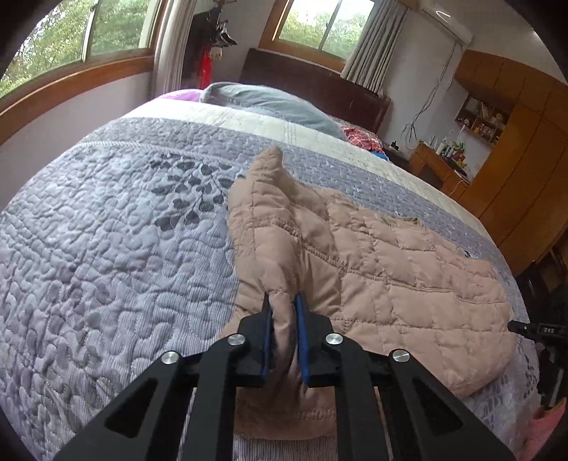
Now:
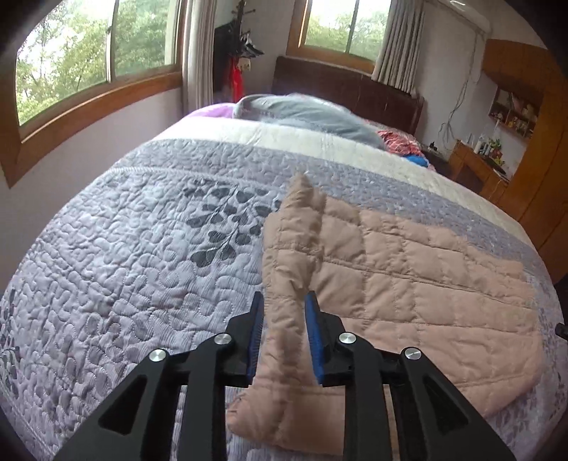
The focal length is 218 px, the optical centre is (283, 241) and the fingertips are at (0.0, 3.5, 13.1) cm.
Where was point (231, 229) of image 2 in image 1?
[195, 198]
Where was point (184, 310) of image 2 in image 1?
[147, 273]
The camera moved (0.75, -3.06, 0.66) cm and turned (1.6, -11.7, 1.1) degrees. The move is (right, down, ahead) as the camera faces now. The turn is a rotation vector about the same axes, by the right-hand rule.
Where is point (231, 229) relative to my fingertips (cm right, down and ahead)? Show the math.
Same point in image 1: (195, 198)
Lens distortion: too large to triangulate
Estimated depth: about 26.9 cm
Right of the camera: about -6.6 cm
Down from the camera: about -1.5 cm
From the fingertips = (right, down, depth) - fingertips = (-6.6, -1.5, 26.9) - (0.0, 3.5, 13.1) = (-6.6, -5.0, 13.8) cm
Between the fingers? no
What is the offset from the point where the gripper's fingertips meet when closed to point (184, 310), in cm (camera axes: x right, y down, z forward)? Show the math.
Same point in image 1: (147, 273)
Lens distortion: too large to triangulate
Estimated depth: about 18.8 cm
Right of the camera: about -9.6 cm
Down from the camera: about 6.7 cm
From the fingertips = (right, down, depth) - fingertips = (-9.6, 6.7, 18.8) - (0.0, 3.5, 13.1) = (-9.6, 3.2, 5.7) cm
Between the fingers? no
